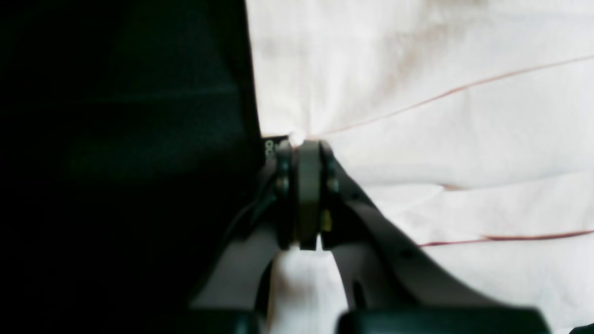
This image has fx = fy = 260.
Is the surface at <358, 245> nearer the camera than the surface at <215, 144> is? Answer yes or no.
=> yes
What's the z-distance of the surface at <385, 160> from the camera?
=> 11.7 centimeters
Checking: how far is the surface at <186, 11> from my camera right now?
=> 11.1 centimeters
